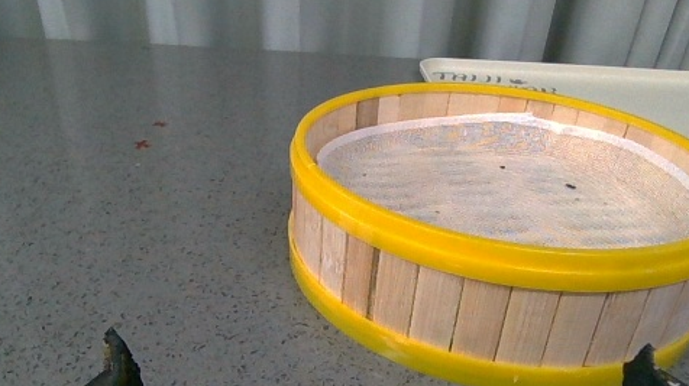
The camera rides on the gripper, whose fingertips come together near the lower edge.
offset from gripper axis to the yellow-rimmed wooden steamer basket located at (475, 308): right 1.9 in and down 2.2 in
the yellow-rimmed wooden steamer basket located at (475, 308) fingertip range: 4.9 in
